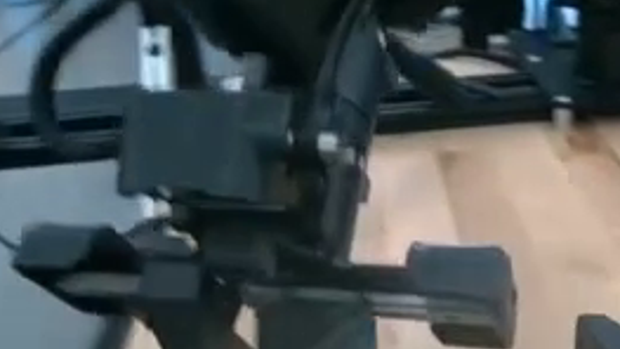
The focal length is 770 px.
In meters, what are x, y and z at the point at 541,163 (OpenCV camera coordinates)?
(0.179, -0.008, 0.575)

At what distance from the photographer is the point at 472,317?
0.232 m

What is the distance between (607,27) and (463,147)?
0.155 m

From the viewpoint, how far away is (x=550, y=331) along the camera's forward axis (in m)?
0.396

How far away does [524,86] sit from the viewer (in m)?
0.679

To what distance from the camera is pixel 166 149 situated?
0.766ft

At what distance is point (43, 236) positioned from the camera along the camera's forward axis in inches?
11.69

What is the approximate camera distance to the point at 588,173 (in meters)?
0.550

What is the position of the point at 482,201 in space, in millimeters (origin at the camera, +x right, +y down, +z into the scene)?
(123, 19, 534)

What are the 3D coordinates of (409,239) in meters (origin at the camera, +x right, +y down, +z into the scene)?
(0.066, 0.043, 0.500)

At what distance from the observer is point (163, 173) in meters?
0.232

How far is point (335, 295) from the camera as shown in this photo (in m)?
0.250

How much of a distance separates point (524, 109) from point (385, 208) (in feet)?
0.604

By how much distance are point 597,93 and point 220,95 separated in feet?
1.573

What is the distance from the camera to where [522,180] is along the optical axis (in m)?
0.555

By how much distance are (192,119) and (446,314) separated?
98 millimetres
